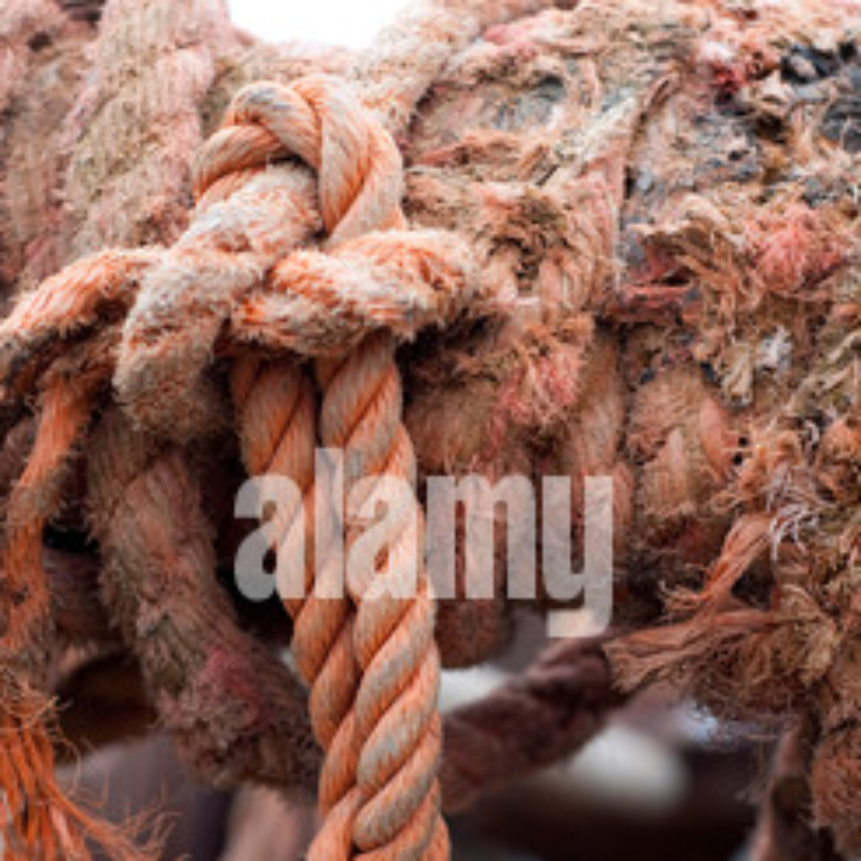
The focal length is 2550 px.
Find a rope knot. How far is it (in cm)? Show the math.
Location: (285, 250)
Edge pixels: (124, 404), (393, 145)
Size in the image = sqrt((393 - 124)**2 + (404 - 145)**2) = 373 px
Real size ~ 14.0 cm
Distance from the camera = focal length * real size / size in the image = 2550 * 14.0 / 373 = 95.7 cm
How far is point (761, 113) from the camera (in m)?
1.026
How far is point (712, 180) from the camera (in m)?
1.020
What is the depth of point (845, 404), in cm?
98.8
